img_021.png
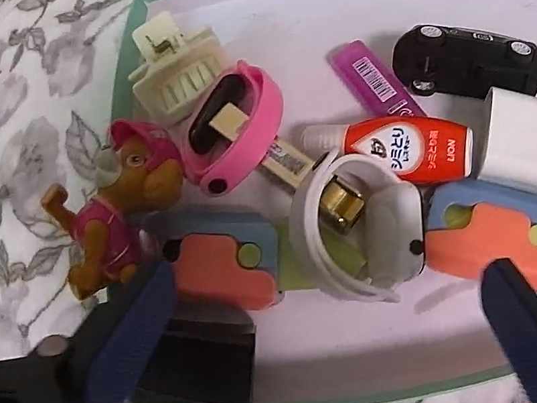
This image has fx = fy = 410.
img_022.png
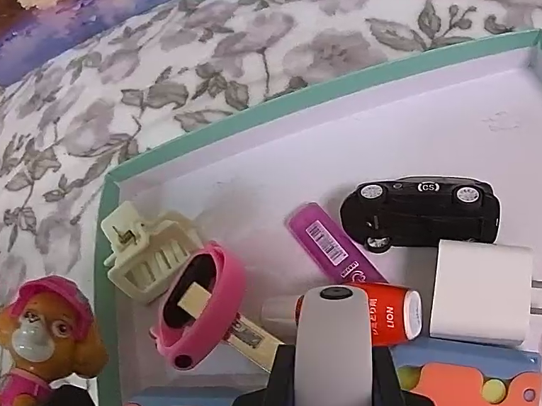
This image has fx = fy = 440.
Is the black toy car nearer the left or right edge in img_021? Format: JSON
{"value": "right"}
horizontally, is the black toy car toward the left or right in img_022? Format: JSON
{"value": "right"}
